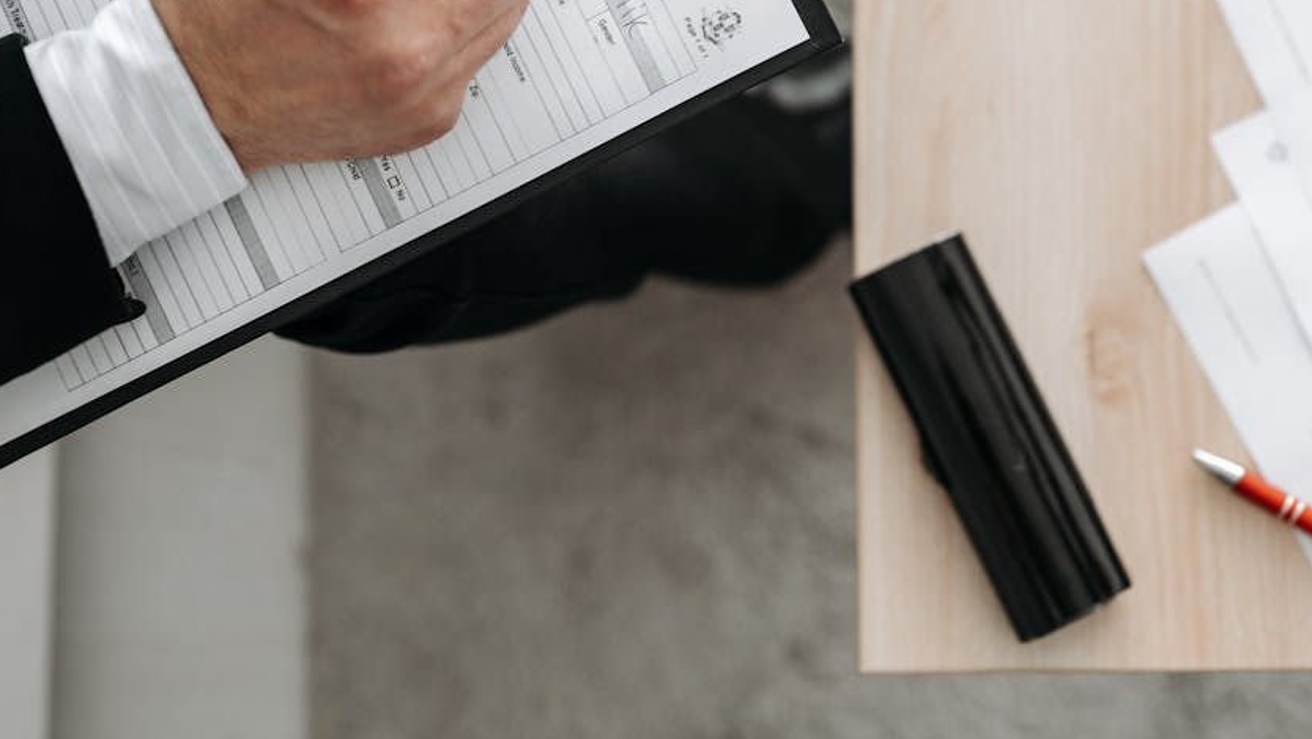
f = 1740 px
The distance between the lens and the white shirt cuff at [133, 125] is 0.654 m.
